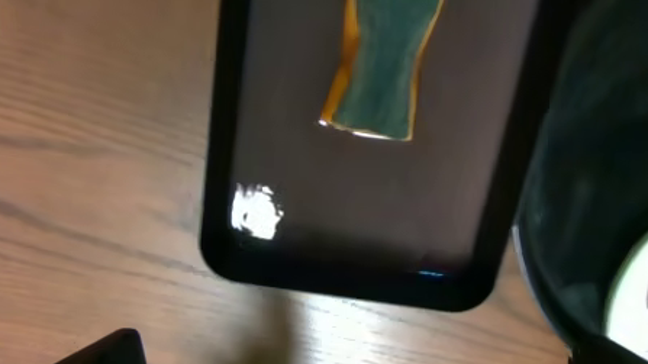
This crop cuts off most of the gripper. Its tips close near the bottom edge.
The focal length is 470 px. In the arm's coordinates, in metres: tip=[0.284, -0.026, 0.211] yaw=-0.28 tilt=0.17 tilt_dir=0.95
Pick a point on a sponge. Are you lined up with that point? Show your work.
Sponge: pixel (384, 51)
Spot straight below the gripper: (337, 142)
Error right in the picture ≈ 0.026 m
Error up in the picture ≈ 0.057 m
Picture right, in the arm's axes = (cos(yaw), sin(yaw)) = (cos(-0.28), sin(-0.28)) = (0.961, -0.276)
Picture up, in the arm's axes = (-sin(yaw), cos(yaw)) = (0.276, 0.961)
Move = error right · picture right + error up · picture up = 0.026 · (0.961, -0.276) + 0.057 · (0.276, 0.961) = (0.041, 0.048) m
New position = tip + move = (0.284, -0.026) + (0.041, 0.048) = (0.325, 0.022) m
Length of the move = √(0.041² + 0.048²) = 0.063 m
Lined up (within 0.02 m)? 0.063 ≥ 0.02, so no
